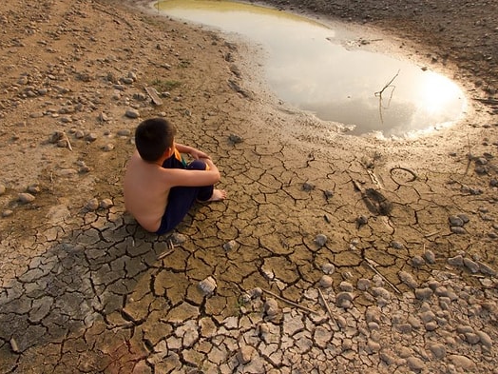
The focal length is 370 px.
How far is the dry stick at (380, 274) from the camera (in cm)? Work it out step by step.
Edges: (363, 258), (400, 294)
Actual span: about 40.0 cm
Span in the image = sqrt((400 - 363)^2 + (294 - 258)^2) = 52 px
Depth = focal length * actual span / span in the image = 370 * 40.0 / 52 = 284.6 cm
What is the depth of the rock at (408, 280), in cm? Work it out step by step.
Edges: (398, 272), (418, 286)
Actual span: about 18.8 cm
Span in the image = sqrt((418 - 398)^2 + (286 - 272)^2) = 24 px
Depth = focal length * actual span / span in the image = 370 * 18.8 / 24 = 289.8 cm
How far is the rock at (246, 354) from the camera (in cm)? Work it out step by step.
Edges: (245, 345), (245, 364)
Actual span: about 11.9 cm
Span in the image = 364 - 345 = 19 px
Depth = focal length * actual span / span in the image = 370 * 11.9 / 19 = 231.7 cm
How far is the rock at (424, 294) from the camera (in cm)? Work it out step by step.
Edges: (414, 294), (433, 292)
Actual span: about 13.9 cm
Span in the image = sqrt((433 - 414)^2 + (294 - 292)^2) = 19 px
Depth = focal length * actual span / span in the image = 370 * 13.9 / 19 = 270.7 cm
